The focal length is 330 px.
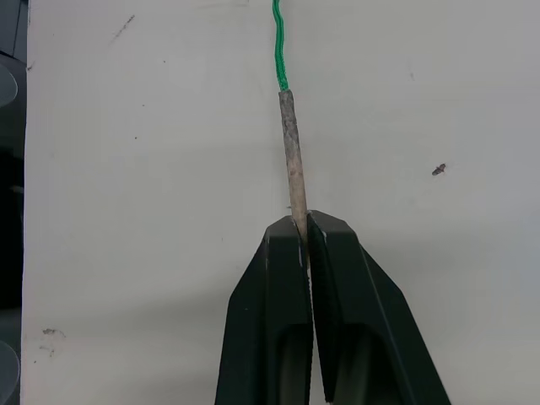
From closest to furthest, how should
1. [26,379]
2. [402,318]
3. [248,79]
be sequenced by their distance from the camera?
1. [402,318]
2. [26,379]
3. [248,79]

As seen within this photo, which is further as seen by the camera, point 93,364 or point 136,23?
point 136,23

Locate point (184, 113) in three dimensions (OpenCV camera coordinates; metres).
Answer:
(-0.036, -0.036, 0.138)

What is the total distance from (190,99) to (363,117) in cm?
7.3

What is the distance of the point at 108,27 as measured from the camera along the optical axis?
152mm

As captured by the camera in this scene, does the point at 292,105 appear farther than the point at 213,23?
No

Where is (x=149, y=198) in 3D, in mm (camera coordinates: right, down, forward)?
(-46, -1, 127)

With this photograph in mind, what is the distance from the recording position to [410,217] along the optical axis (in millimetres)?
128

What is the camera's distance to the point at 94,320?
114 millimetres

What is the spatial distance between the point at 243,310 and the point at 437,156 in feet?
0.363

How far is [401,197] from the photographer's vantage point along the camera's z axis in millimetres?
130

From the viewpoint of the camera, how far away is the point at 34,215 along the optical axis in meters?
0.125

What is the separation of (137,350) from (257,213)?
0.063 metres

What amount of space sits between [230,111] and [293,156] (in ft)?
0.136

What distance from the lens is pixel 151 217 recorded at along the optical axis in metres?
0.125

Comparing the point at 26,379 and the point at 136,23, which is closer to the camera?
the point at 26,379

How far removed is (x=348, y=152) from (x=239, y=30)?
0.076 metres

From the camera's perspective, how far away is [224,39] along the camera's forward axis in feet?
0.489

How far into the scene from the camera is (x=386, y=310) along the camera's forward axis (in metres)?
0.063

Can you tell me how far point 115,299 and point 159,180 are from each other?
1.83 inches

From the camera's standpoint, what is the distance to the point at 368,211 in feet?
0.416

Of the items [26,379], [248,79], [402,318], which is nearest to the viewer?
[402,318]

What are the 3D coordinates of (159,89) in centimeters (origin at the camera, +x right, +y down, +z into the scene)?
(-4.8, -4.7, 14.1)
